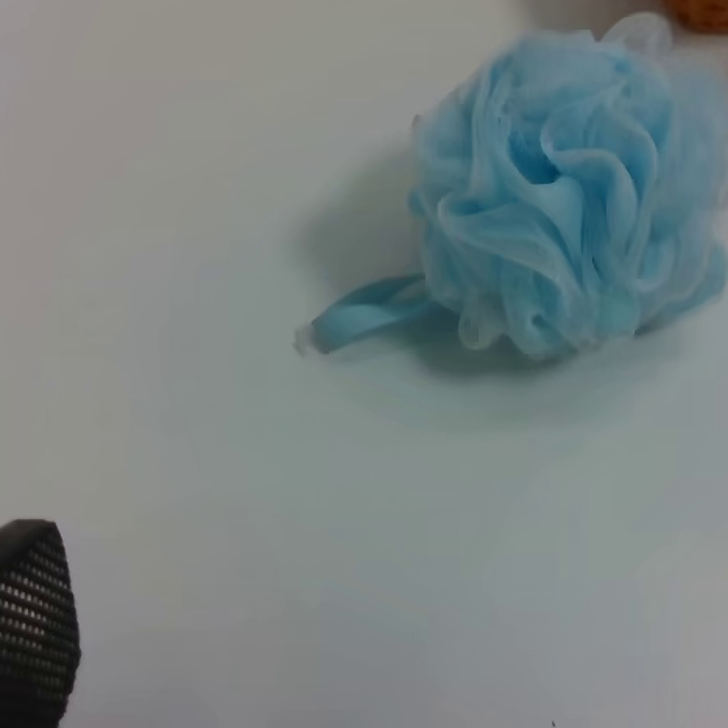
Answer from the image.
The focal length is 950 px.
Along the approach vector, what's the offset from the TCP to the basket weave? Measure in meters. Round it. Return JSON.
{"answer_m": 0.42}
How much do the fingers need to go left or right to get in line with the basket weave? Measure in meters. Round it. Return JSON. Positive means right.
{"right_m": 0.14}
